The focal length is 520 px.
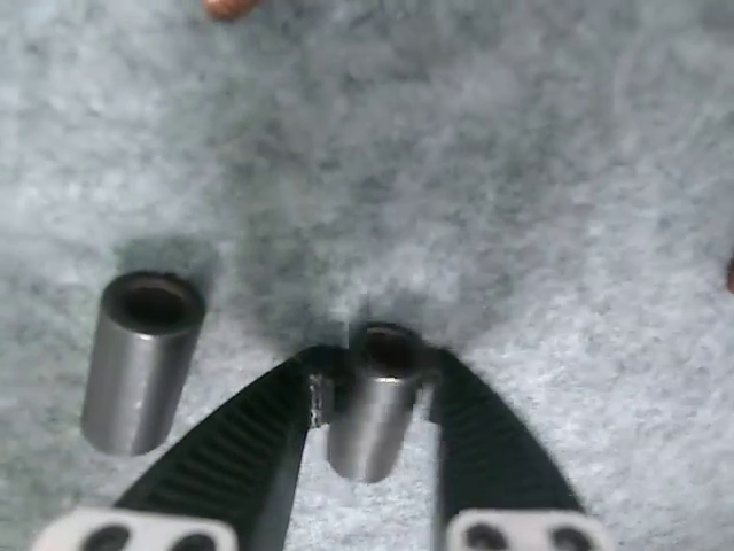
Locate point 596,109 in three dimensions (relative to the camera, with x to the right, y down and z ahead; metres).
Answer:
(0.041, -0.028, 0.092)

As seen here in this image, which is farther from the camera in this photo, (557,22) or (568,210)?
(568,210)

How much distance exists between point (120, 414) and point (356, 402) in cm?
4.6

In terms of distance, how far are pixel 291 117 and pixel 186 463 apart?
0.060 meters

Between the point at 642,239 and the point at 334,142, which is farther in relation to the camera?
the point at 642,239

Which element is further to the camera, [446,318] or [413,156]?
[446,318]

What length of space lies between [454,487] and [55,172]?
84 millimetres

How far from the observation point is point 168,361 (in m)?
0.097

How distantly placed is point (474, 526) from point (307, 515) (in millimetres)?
93

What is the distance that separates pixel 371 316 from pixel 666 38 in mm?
74

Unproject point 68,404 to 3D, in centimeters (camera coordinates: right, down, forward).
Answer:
(-6.5, 3.0, 11.6)

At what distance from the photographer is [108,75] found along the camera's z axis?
0.260 feet

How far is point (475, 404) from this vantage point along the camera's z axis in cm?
10.5

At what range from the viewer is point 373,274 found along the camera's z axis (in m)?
0.108

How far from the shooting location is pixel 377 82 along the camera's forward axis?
8.4 cm

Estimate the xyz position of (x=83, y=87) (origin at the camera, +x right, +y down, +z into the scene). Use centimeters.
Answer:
(-4.3, -2.8, 8.0)

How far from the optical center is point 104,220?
3.66 inches

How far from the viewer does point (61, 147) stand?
8.5cm

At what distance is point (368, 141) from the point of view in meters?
0.089

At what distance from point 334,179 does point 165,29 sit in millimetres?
34

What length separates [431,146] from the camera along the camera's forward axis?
9.1 centimetres
